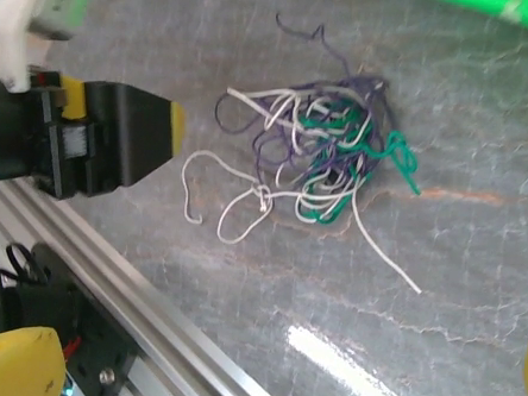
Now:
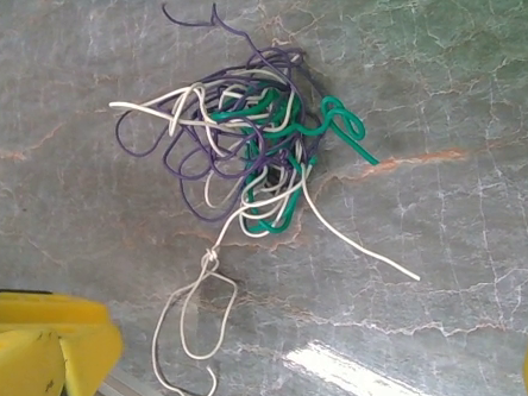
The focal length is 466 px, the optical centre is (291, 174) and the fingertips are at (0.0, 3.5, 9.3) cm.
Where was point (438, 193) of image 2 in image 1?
[469, 226]
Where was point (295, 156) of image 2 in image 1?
[355, 167]
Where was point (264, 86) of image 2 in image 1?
[347, 105]
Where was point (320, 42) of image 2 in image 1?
[401, 77]
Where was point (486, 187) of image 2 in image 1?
[510, 231]
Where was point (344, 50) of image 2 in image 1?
[419, 89]
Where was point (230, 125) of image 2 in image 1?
[312, 132]
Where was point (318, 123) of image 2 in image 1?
[382, 148]
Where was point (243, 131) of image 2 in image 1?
[320, 139]
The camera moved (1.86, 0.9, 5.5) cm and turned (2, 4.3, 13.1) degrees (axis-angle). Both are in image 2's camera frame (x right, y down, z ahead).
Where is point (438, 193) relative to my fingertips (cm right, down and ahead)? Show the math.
Same point in image 1: (469, 226)
Lens distortion: small
Corrected for the turn = (469, 226) rotated by (-2, -4.3, -13.1) degrees = (439, 204)
Disparity in y = 204 - 193 = 11 px
Pixels from centre = 204 - 174 = 30 px
Depth = (focal length * move down - pixels from centre * move ahead) / disparity = (466 * 0.9 - 30 * 5.5) / 11 = (419.4 - 165) / 11 = 254.4 / 11 = 23.1 cm
Right of the camera = (x - centre x) * depth / focal length = (438 - 291) * 23.1 / 466 = 7.3 cm
Down from the camera = (y - centre y) * depth / focal length = (193 - 174) * 23.1 / 466 = 0.9 cm
Offset = (right, down, depth) - fingertips = (7.3, 0.9, 23.1) - (0.0, 3.5, 9.3) = (7.3, -2.6, 13.8) cm
Would the fingertips close on that exact spot? no
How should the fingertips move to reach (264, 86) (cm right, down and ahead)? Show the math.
Same point in image 1: (347, 105)
Lens distortion: small
Corrected for the turn = (347, 105) rotated by (-2, -4.3, -13.1) degrees = (297, 115)
Disparity in x = 297 - 264 = 33 px
Pixels from centre = 297 - 291 = 6 px
Depth = (focal length * move right - pixels from centre * move ahead) / disparity = (466 * 1.86 - 6 * 5.5) / 33 = (866.76 - 33) / 33 = 833.76 / 33 = 25.3 cm
Right of the camera = (x - centre x) * depth / focal length = (264 - 291) * 25.3 / 466 = -1.5 cm
Down from the camera = (y - centre y) * depth / focal length = (86 - 174) * 25.3 / 466 = -4.8 cm
Offset = (right, down, depth) - fingertips = (-1.5, -4.8, 25.3) - (0.0, 3.5, 9.3) = (-1.5, -8.3, 16.0) cm
Would the fingertips close on that exact spot? no
